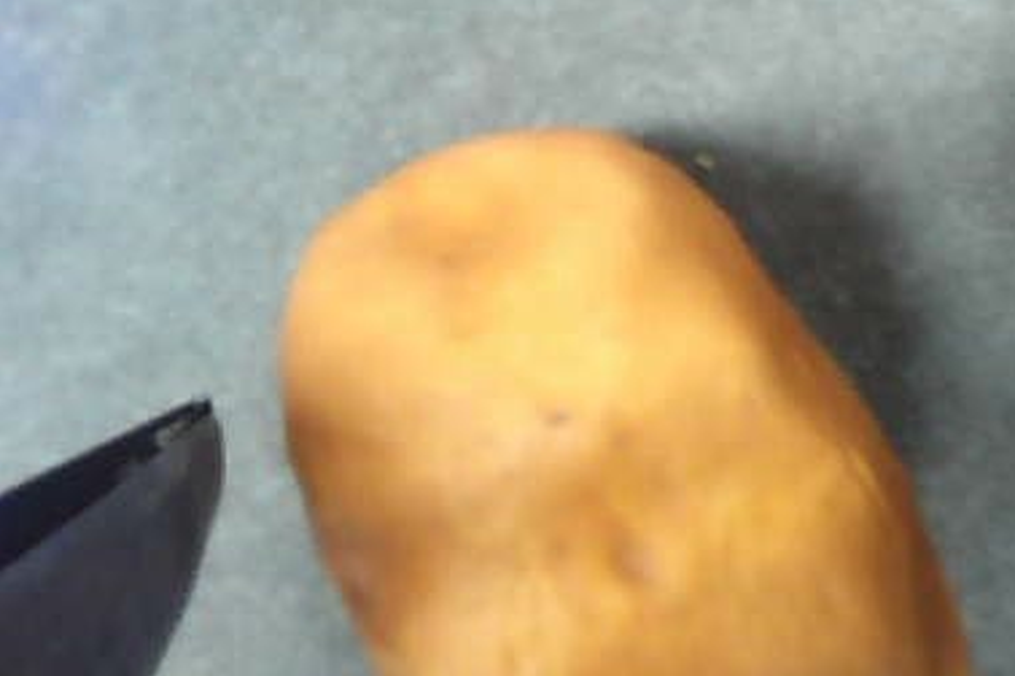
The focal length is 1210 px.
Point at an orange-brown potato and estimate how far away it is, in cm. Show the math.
Position in the image: (617, 513)
Endpoints: (367, 645), (867, 412)
Apparent span = √((867 − 367)² + (645 − 412)²) = 552 px
True span ≈ 5.2 cm
Distance = focal length × true span ÷ apparent span = 1210 × 5.2 ÷ 552 = 11.4 cm
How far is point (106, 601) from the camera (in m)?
0.103
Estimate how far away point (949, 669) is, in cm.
11.6
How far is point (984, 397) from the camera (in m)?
0.164
